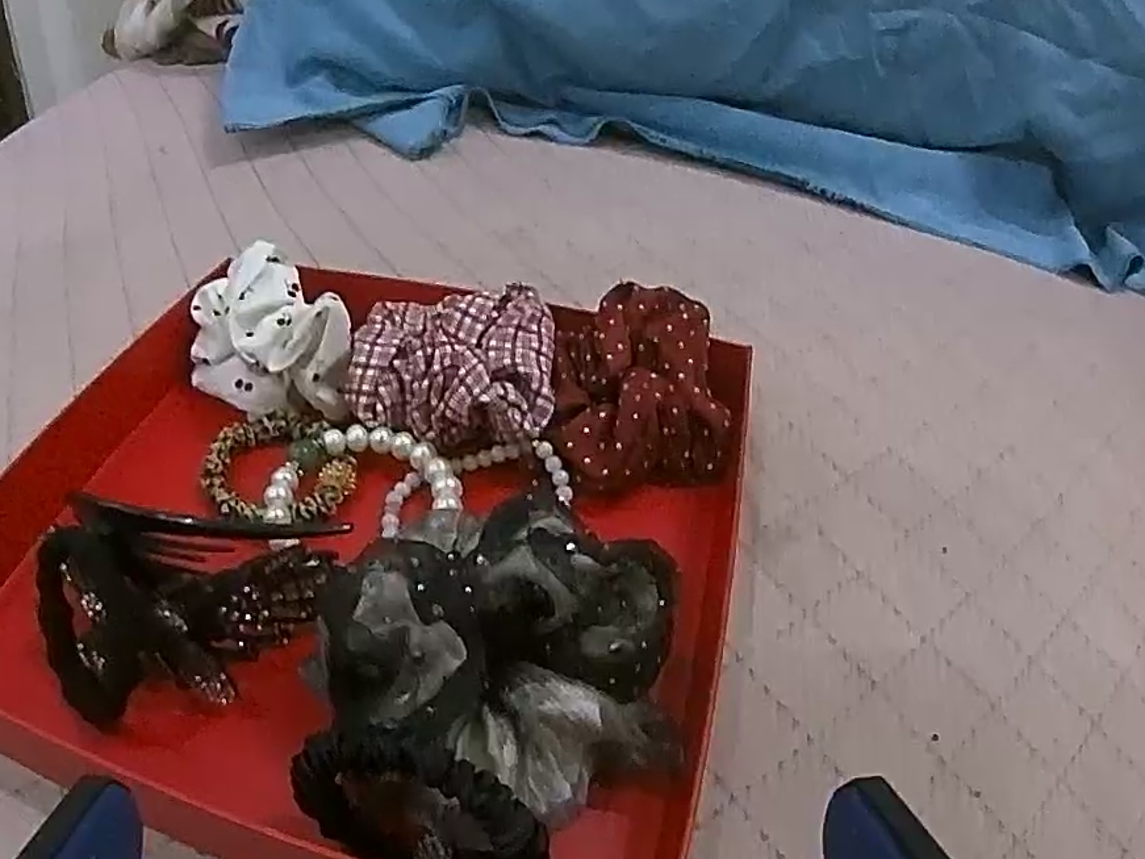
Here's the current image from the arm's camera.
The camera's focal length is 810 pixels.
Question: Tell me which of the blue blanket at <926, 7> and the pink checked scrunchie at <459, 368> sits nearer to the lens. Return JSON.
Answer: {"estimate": "pink checked scrunchie"}

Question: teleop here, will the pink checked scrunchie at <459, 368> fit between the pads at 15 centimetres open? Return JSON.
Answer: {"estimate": true}

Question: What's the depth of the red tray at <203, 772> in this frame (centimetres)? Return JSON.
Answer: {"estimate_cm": 20.6}

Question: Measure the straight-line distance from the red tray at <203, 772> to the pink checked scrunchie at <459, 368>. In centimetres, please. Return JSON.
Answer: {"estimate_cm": 15.1}

